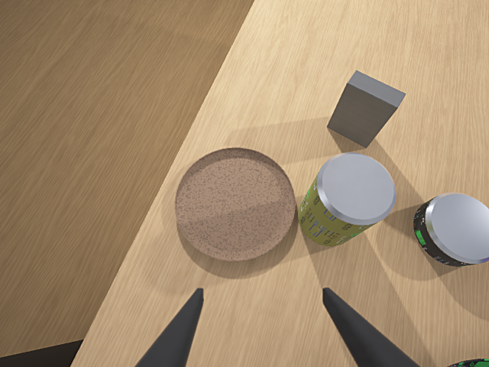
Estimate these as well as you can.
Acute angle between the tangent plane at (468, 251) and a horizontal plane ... 0°
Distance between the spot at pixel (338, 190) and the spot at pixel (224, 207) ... 157 millimeters
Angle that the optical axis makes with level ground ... 67°
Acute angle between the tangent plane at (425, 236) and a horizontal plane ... 89°
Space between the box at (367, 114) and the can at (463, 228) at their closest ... 102 millimeters
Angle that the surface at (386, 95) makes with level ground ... 0°
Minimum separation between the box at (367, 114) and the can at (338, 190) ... 86 millimeters
